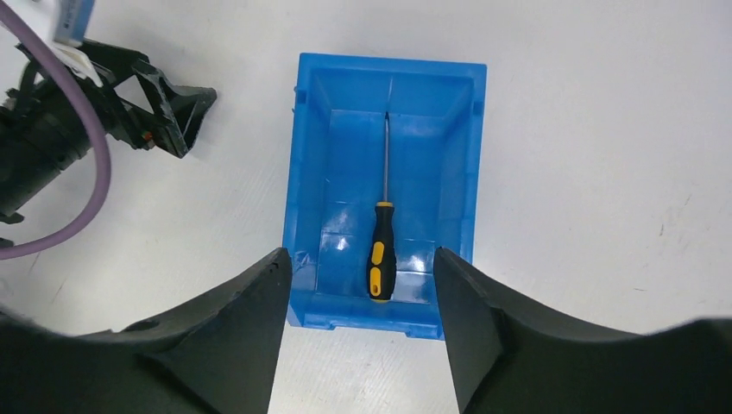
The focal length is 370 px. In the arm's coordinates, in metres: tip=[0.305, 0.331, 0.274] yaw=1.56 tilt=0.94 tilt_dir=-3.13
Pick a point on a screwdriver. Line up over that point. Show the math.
Screwdriver: pixel (382, 258)
Spot straight below the gripper: (374, 238)
Offset right in the image ~ 0.009 m
Offset up in the image ~ -0.019 m
Image right, in the arm's axes = (cos(yaw), sin(yaw)) = (cos(1.56), sin(1.56)) = (0.011, 1.000)
Image up, in the arm's axes = (-sin(yaw), cos(yaw)) = (-1.000, 0.011)
Move = offset right * image right + offset up * image up = 0.009 * (0.011, 1.000) + (-0.019) * (-1.000, 0.011) = (0.019, 0.009) m
Goal = tip + move = (0.305, 0.331) + (0.019, 0.009) = (0.324, 0.340) m
Length of the move = sqrt(0.019**2 + 0.009**2) = 0.021 m
Already lined up (within 0.02 m)? 0.021 >= 0.02, so no
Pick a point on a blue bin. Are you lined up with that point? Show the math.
Blue bin: pixel (351, 88)
Spot straight below the gripper: (374, 238)
Offset right in the image ~ -0.019 m
Offset up in the image ~ 0.138 m
Image right, in the arm's axes = (cos(yaw), sin(yaw)) = (cos(1.56), sin(1.56)) = (0.011, 1.000)
Image up, in the arm's axes = (-sin(yaw), cos(yaw)) = (-1.000, 0.011)
Move = offset right * image right + offset up * image up = -0.019 * (0.011, 1.000) + 0.138 * (-1.000, 0.011) = (-0.138, -0.017) m
Goal = tip + move = (0.305, 0.331) + (-0.138, -0.017) = (0.167, 0.314) m
Length of the move = sqrt((-0.138)**2 + (-0.017)**2) = 0.139 m
Lined up (within 0.02 m)? 0.139 >= 0.02, so no
